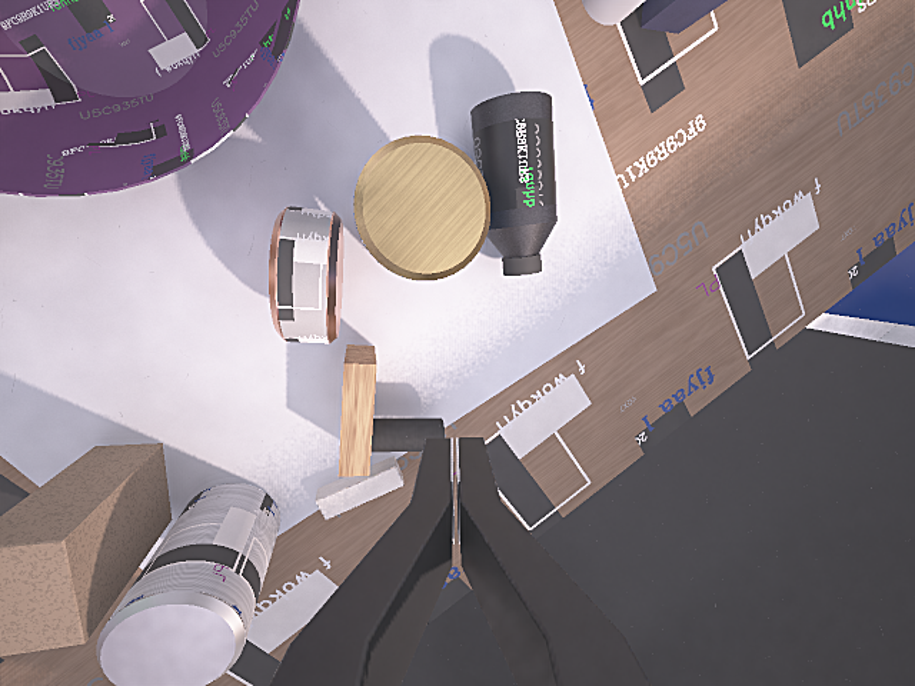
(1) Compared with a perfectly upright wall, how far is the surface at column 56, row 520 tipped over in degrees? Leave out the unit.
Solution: 0
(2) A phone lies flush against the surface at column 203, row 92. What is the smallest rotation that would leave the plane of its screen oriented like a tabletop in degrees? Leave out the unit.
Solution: 46
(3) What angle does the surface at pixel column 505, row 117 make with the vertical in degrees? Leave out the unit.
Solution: 60
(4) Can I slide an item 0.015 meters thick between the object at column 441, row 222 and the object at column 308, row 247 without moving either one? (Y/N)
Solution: N.
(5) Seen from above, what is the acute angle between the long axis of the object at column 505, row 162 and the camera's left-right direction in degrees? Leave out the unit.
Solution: 83
